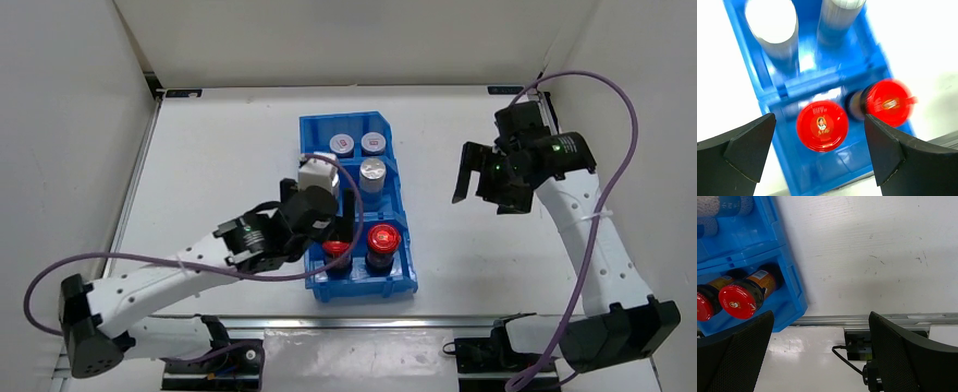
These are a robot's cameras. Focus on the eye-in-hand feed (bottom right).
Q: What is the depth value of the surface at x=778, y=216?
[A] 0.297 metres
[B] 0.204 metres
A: [A]
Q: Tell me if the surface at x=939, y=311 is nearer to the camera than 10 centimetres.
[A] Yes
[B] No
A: [B]
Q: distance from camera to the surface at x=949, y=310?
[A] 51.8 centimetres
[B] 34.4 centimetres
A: [B]
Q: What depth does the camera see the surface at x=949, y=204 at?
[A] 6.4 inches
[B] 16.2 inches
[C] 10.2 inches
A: [C]
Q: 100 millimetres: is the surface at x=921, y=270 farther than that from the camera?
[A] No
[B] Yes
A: [B]
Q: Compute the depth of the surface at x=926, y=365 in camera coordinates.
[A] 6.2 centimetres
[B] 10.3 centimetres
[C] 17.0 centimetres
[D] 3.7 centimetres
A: [A]
